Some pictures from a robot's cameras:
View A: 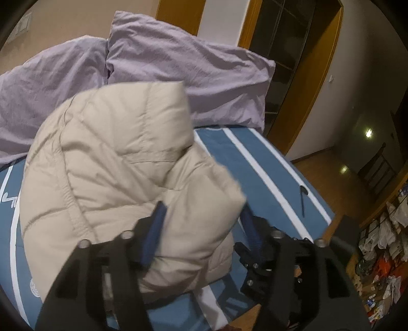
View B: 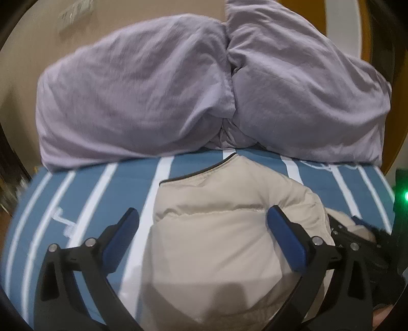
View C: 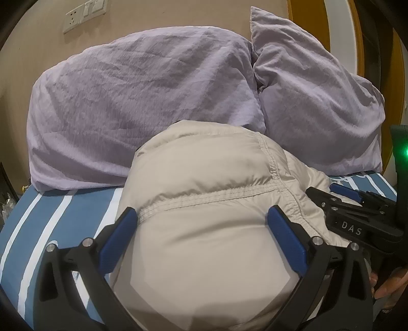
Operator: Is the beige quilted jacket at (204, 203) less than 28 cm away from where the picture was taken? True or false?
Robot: True
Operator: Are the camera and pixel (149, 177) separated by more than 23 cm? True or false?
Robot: False
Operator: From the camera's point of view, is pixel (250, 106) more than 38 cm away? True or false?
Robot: False
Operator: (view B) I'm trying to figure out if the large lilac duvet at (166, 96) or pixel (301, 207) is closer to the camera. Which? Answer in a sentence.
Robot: Between the large lilac duvet at (166, 96) and pixel (301, 207), the one more in the foreground is pixel (301, 207).
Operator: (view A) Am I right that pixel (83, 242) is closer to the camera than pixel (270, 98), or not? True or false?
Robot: True
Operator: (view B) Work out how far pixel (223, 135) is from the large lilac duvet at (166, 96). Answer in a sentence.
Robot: As the crow flies, pixel (223, 135) to the large lilac duvet at (166, 96) is 14.2 cm.
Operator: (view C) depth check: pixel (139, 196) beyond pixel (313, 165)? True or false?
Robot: False
